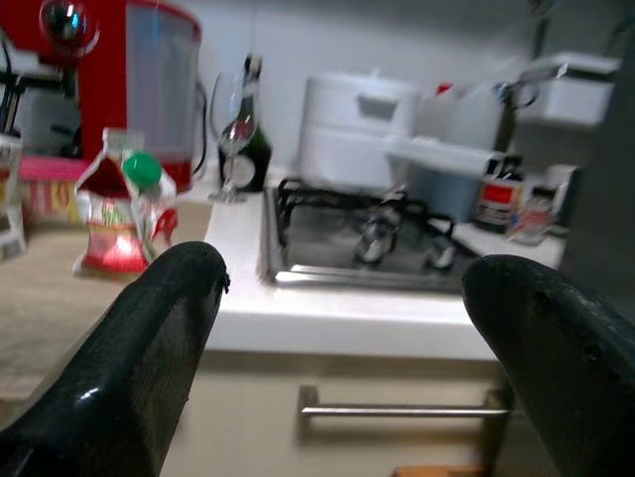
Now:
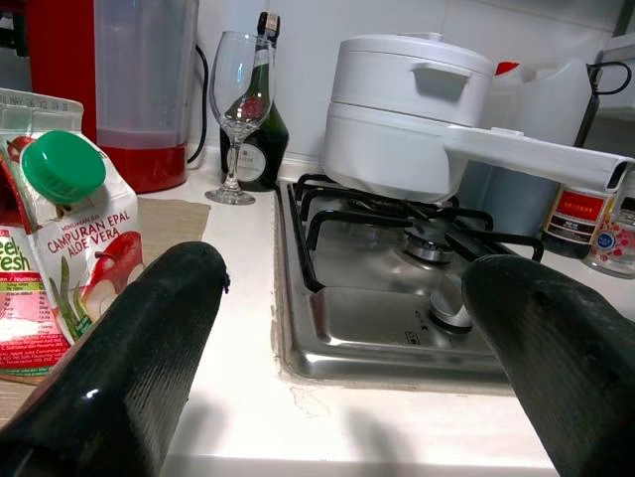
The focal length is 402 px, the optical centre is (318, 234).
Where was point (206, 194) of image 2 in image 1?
[209, 196]
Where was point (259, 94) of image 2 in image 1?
[247, 119]
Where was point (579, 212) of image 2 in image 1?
[497, 199]
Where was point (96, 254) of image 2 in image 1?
[156, 218]
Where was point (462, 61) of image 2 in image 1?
[392, 90]
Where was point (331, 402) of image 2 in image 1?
[289, 296]
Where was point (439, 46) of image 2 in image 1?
[374, 80]
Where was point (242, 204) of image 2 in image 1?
[237, 203]
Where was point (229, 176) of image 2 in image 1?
[226, 182]
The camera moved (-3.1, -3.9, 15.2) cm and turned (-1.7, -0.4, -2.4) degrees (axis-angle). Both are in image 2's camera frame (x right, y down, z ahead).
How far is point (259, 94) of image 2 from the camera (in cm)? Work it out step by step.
In image 1: (247, 119)
Lens distortion: small
With the camera's turn undone = (247, 119) rotated by (1.7, 0.4, 2.4) degrees = (254, 103)
Parallax in y = 103 - 94 = 9 px, too small to triangulate
Estimated depth ~ 51.0 cm
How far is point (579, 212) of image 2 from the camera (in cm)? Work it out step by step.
In image 1: (497, 199)
Lens distortion: small
With the camera's turn undone = (497, 199) rotated by (1.7, 0.4, 2.4) degrees = (502, 194)
Parallax in x = 502 - 579 = -77 px
Pixels from centre = 502 - 318 = 184 px
Depth = (focal length * move right - pixels from centre * move ahead) / parallax = (402 * (-3.1) - 184 * 15.2) / (-77) = (-1246.2 - 2796.8) / (-77) = -4043 / (-77) = 52.5 cm
